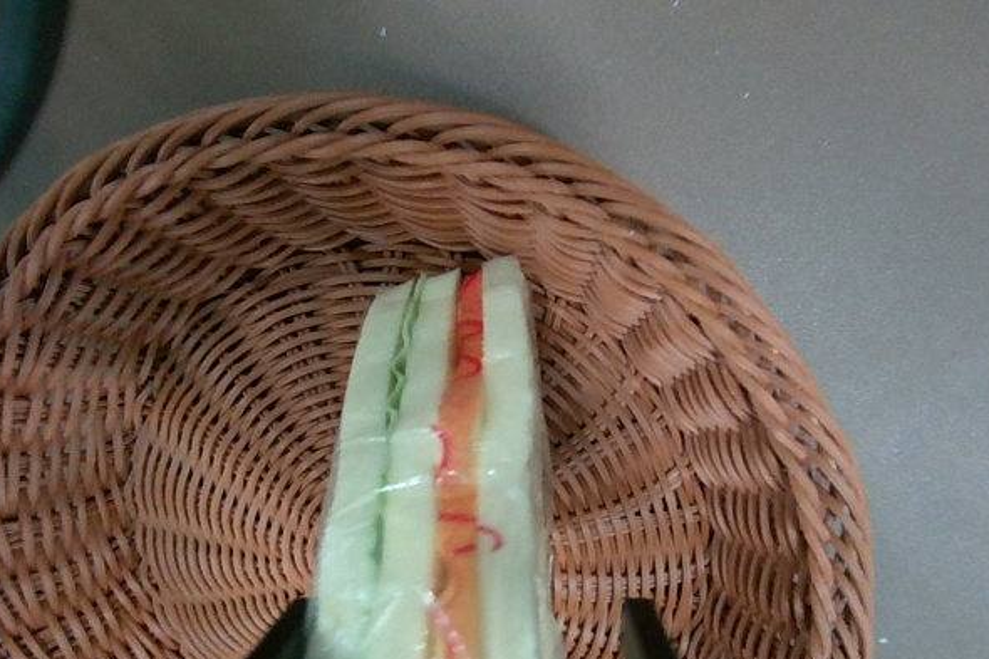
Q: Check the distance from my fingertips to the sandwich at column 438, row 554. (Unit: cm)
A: 3.4
